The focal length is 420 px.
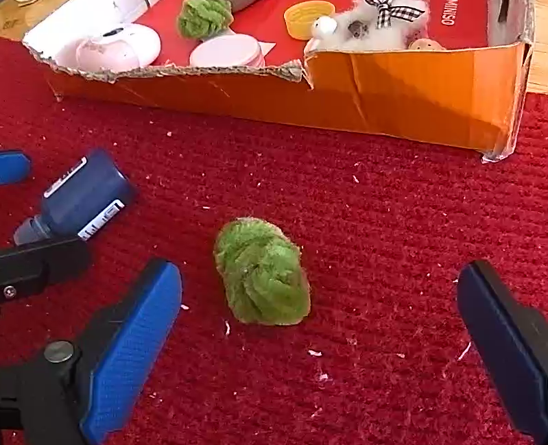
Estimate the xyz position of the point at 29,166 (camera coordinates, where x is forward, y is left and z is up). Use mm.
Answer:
(209, 138, 26)

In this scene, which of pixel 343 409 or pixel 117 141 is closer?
pixel 343 409

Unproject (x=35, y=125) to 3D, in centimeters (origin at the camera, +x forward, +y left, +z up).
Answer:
(24.1, 15.8, 5.7)

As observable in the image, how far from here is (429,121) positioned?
0.146m

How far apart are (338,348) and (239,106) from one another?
0.364 feet

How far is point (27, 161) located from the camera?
20.6cm

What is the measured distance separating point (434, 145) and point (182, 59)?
156 mm

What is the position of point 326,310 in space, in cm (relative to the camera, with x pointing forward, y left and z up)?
(13.6, -1.7, -2.9)

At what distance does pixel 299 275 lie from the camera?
0.125 metres

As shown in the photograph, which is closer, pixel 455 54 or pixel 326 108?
pixel 455 54

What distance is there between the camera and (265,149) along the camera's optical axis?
18.2cm

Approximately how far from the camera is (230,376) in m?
0.130

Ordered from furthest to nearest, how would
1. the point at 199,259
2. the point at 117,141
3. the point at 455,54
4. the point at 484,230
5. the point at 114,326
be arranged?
1. the point at 117,141
2. the point at 199,259
3. the point at 484,230
4. the point at 455,54
5. the point at 114,326

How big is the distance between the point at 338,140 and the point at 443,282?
76 millimetres

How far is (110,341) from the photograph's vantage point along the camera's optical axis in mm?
83

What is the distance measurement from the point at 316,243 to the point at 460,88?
0.073 m

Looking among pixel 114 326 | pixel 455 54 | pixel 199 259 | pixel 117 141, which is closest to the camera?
pixel 114 326

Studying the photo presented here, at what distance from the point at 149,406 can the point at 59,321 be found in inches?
2.18

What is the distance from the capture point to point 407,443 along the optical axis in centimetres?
10.5

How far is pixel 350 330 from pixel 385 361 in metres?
0.015

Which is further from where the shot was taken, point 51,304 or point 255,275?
point 51,304

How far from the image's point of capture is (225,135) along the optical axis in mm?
193

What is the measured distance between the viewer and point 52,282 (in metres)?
0.143
